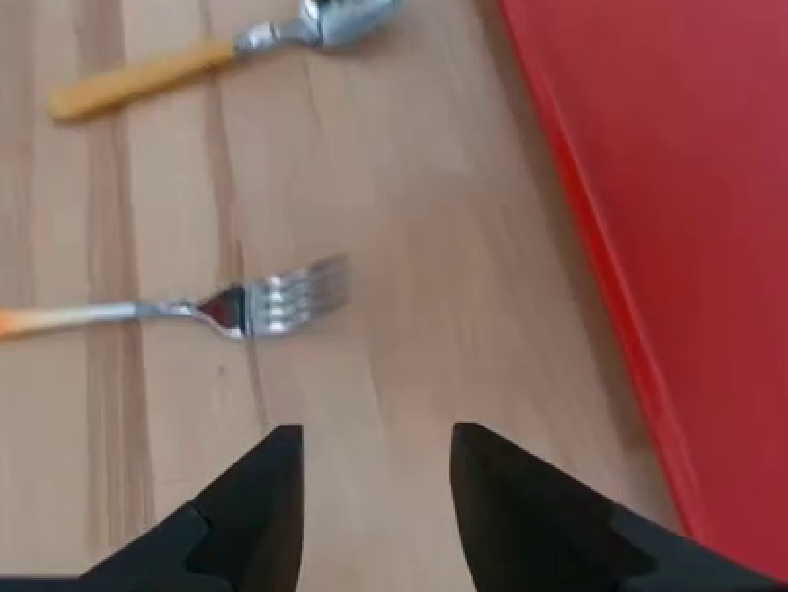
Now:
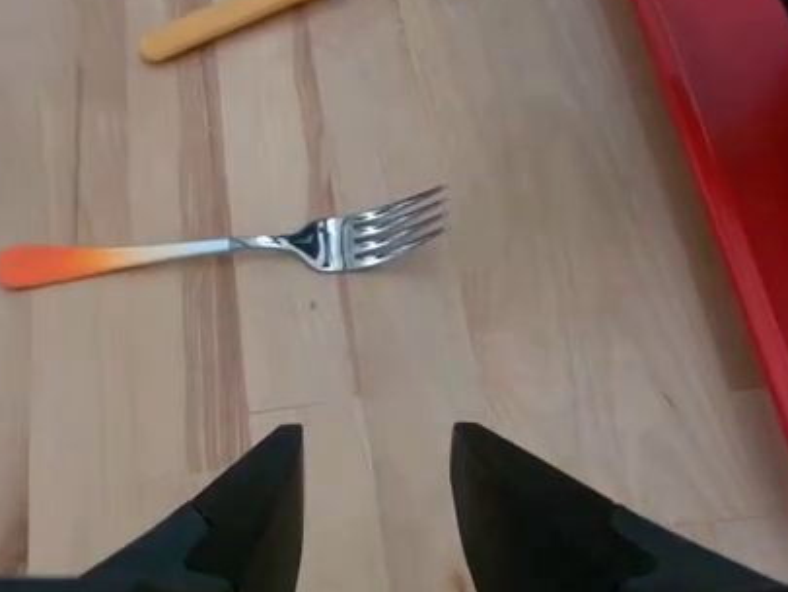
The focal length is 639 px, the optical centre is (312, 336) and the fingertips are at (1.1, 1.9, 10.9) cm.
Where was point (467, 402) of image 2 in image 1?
[377, 469]
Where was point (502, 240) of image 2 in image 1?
[408, 307]
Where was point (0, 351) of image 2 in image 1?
out of view
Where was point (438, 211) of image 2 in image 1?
[346, 278]
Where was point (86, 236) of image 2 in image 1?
out of view
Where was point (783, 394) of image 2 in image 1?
[668, 456]
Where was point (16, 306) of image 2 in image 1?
out of view
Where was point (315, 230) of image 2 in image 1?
[223, 296]
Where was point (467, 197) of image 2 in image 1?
[374, 263]
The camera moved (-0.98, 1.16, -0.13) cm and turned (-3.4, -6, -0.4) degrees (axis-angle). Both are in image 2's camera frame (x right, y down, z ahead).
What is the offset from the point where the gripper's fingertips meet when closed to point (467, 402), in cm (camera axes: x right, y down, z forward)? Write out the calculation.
Same point in image 1: (377, 469)
Lens distortion: small
Corrected for the turn = (377, 469) rotated by (3.4, 6, 0.4) degrees = (444, 432)
Disparity in y = 432 − 402 = 30 px
Pixels from centre = 432 − 336 = 96 px
Depth = (focal length × move down − pixels from centre × move ahead) ÷ disparity = (639 × 1.16 − 96 × (-0.13)) ÷ 30 = (741.24 − (-12.48)) ÷ 30 = 753.72 ÷ 30 = 25.1 cm
Right of the camera = (x − centre x) × depth ÷ focal length = (467 − 312) × 25.1 ÷ 639 = 6.1 cm
Down from the camera = (y − centre y) × depth ÷ focal length = (402 − 336) × 25.1 ÷ 639 = 2.6 cm
From the fingertips = (right, down, depth) − fingertips = (6.1, 2.6, 25.1) − (1.1, 1.9, 10.9) = (5.0, 0.7, 14.2) cm
Between the fingers? no
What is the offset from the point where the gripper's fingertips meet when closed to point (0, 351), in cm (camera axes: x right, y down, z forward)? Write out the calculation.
Same point in image 1: out of view, so can't triangulate
Estimated depth ≈ 27.9 cm
Right of the camera = (x − centre x) × depth ÷ focal length = (0 − 312) × 27.9 ÷ 639 = -13.6 cm
Down from the camera = (y − centre y) × depth ÷ focal length = (351 − 336) × 27.9 ÷ 639 = 0.7 cm
From the fingertips = (right, down, depth) − fingertips = (-13.6, 0.7, 27.9) − (1.1, 1.9, 10.9) = (-14.7, -1.2, 17.0) cm
Between the fingers? no
